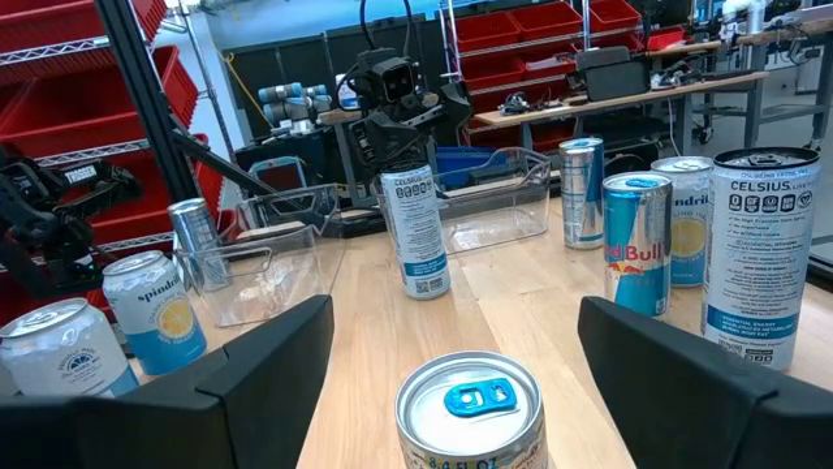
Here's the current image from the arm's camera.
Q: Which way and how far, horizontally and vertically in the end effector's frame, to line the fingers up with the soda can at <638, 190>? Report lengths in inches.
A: Right by 6.3 inches, down by 1.0 inches
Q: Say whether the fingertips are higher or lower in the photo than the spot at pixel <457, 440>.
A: Higher
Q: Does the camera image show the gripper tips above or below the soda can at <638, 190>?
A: Below
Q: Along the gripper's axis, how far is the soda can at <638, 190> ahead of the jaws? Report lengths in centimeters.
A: 22.4 centimeters
